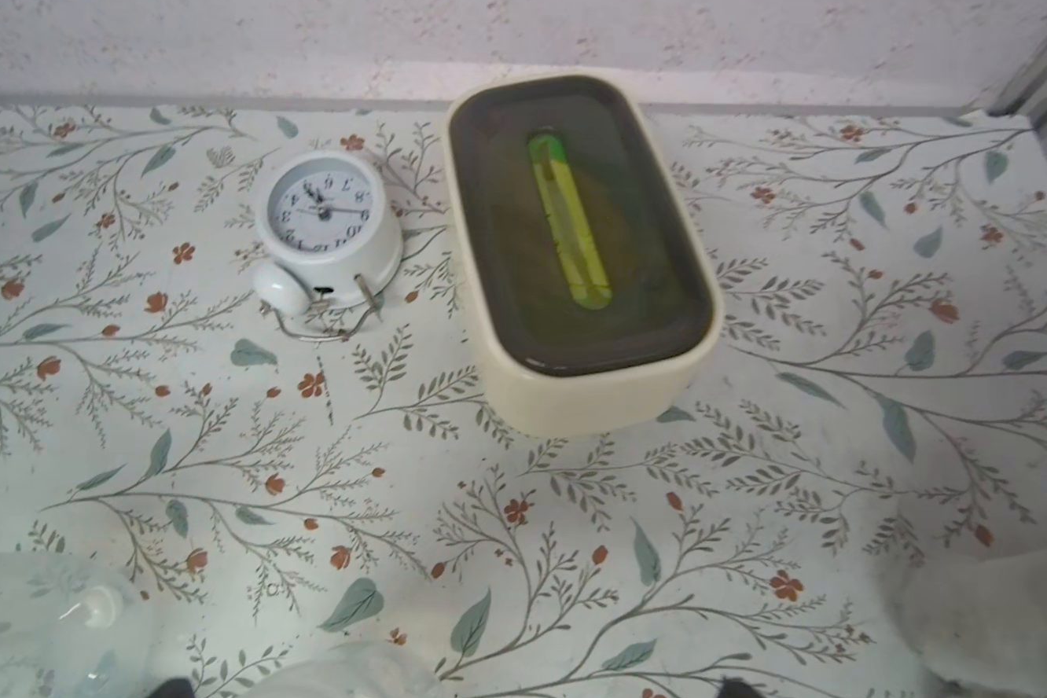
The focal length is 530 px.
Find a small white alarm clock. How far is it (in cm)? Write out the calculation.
Location: (328, 225)
Edges: (264, 245), (402, 246)
Apparent span = √((402 - 264)² + (246 - 245)²) = 138 px
Actual span ≈ 8.4 cm
Distance from the camera = focal length × actual span / apparent span = 530 × 8.4 / 138 = 32.3 cm
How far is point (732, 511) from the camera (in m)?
0.284
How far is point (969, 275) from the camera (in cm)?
33.9
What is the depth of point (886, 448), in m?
0.294
